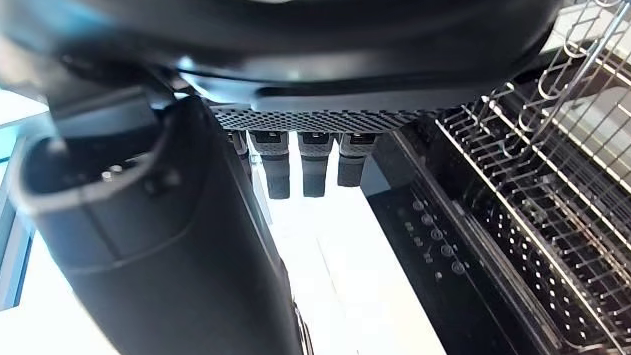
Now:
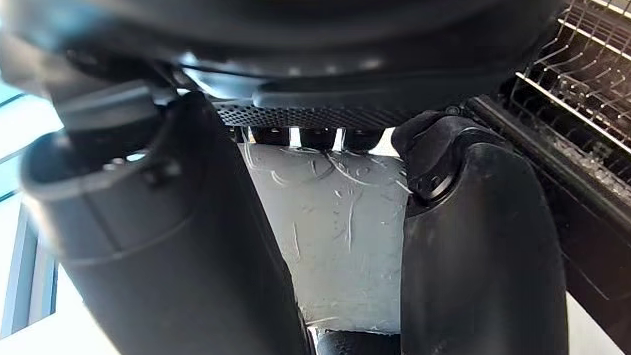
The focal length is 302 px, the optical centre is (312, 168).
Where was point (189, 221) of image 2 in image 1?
on the gripper
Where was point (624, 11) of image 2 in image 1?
[596, 156]
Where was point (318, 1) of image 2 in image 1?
on the gripper
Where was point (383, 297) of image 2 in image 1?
out of view
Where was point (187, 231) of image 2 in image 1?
on the gripper
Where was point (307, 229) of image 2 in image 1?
out of view
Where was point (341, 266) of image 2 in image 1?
out of view
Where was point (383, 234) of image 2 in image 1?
out of view
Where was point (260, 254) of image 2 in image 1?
on the gripper
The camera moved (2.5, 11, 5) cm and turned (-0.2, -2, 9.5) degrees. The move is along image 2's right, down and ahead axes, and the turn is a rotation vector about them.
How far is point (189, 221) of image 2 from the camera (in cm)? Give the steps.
Same point in image 1: it moves with the camera, so can't triangulate
Depth ≈ 5.0 cm
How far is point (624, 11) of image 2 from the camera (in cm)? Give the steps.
Same point in image 1: (596, 156)
Lens distortion: too large to triangulate
Depth ≈ 37.2 cm
